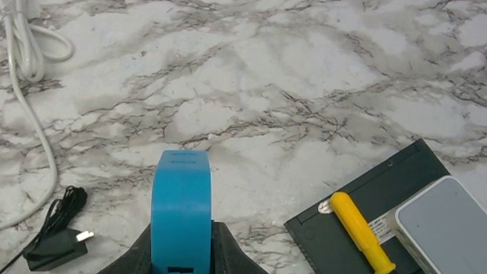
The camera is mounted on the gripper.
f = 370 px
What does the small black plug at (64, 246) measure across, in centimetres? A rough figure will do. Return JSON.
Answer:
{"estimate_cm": 3}
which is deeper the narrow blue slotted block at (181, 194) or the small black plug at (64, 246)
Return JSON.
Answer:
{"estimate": "small black plug"}
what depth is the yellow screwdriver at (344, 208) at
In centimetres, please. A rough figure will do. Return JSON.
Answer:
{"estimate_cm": 33}
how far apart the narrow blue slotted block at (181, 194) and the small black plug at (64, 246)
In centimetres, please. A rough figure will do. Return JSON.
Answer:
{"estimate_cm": 30}
